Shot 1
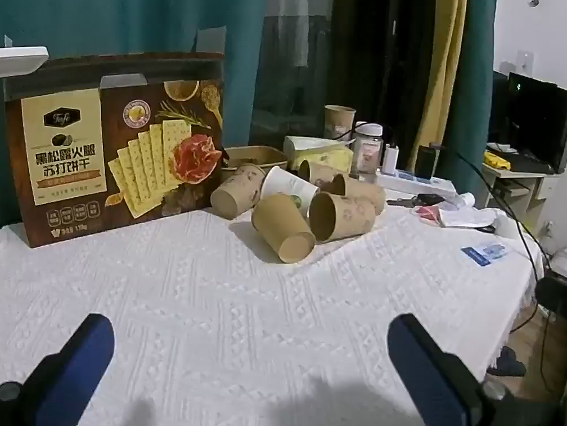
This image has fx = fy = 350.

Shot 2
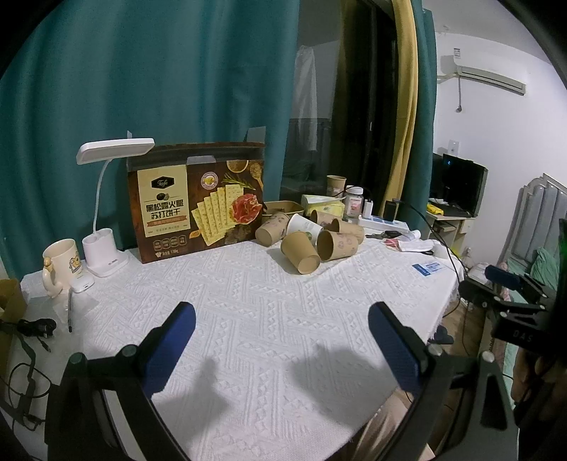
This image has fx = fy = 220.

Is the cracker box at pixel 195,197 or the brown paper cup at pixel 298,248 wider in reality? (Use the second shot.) the cracker box
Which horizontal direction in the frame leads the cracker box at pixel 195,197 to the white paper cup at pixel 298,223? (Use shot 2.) right
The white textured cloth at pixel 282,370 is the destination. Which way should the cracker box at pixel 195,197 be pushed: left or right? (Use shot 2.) right
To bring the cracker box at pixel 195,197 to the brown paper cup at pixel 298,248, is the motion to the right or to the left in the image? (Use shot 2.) right
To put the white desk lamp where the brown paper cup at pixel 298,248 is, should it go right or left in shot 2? right
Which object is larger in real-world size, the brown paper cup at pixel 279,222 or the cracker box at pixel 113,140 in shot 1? the cracker box
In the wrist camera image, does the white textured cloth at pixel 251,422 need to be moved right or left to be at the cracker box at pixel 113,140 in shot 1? left
